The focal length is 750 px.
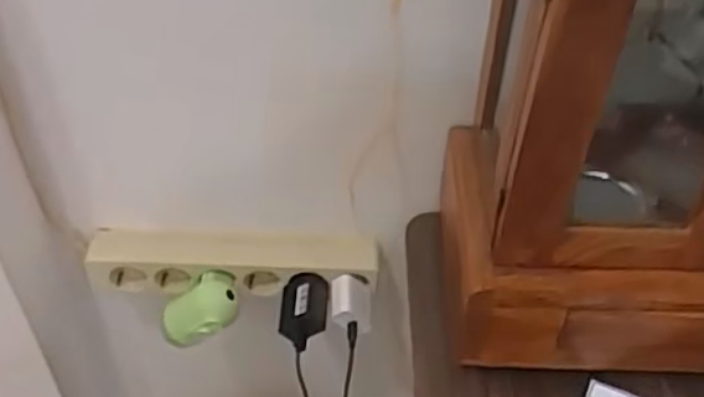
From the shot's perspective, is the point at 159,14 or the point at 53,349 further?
the point at 53,349

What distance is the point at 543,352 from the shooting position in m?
0.581

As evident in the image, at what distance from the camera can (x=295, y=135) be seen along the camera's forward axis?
2.344ft

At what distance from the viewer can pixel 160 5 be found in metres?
0.588

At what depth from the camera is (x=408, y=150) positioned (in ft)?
2.351

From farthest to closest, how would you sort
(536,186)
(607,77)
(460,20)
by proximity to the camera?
(460,20), (536,186), (607,77)

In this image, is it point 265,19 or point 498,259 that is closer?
point 498,259

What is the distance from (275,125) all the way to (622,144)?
0.368 m

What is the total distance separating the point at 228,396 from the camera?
3.201 feet

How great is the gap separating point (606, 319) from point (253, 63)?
13.85 inches

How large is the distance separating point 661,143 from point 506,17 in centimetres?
32.1

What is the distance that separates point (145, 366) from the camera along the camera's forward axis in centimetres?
92.9

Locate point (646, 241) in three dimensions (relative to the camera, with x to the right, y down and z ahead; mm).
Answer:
(201, 29, 516)

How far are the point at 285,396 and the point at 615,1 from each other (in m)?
0.726

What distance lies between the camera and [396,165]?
2.399 ft

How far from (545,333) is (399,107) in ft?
0.786

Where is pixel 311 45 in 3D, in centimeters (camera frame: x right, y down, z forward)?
(-3.3, -12.6, 62.3)

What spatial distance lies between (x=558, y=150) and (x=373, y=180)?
30.7cm

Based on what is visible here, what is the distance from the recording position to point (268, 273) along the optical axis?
76.8cm

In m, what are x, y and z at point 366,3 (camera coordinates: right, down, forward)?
(0.011, -0.149, 0.574)

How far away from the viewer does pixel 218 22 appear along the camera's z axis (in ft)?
1.983

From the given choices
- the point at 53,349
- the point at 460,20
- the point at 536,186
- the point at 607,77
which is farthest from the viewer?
the point at 53,349

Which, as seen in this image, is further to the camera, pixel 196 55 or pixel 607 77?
pixel 196 55
